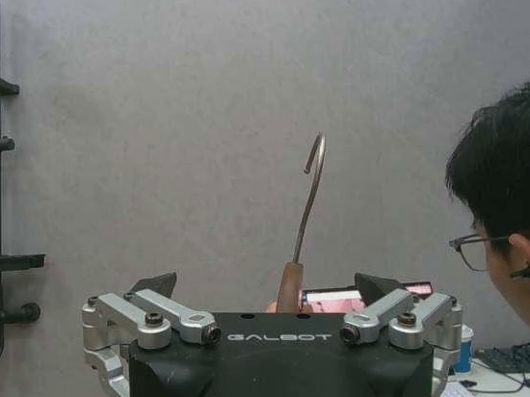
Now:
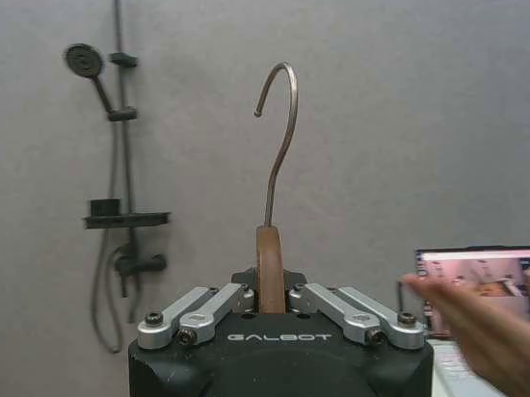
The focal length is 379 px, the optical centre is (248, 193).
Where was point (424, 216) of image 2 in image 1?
[312, 257]
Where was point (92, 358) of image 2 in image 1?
out of view
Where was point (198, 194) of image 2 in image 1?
[80, 234]
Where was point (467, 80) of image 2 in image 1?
[347, 128]
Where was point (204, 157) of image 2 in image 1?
[89, 194]
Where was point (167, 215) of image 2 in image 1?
[42, 257]
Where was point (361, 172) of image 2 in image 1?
[252, 213]
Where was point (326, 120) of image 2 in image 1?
[217, 160]
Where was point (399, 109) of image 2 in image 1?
[287, 152]
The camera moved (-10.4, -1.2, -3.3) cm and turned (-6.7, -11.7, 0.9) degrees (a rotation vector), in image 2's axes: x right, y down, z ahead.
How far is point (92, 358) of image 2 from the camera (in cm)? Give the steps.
In image 1: out of view, so can't triangulate
Estimated depth ≈ 143.2 cm
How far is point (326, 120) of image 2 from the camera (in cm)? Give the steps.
In image 1: (217, 160)
Lens distortion: small
Without the rotation = (217, 160) rotated by (6.7, 11.7, -0.9) degrees = (294, 114)
Shift in x = 294 - 326 = -32 px
Pixels from centre = 294 - 248 = 46 px
Depth = (focal length × move right - pixels from centre × move ahead) / shift = (379 × (-10.4) - 46 × (-3.3)) / (-32) = (-3941.6 - (-151.8)) / (-32) = -3789.8 / (-32) = 118.4 cm
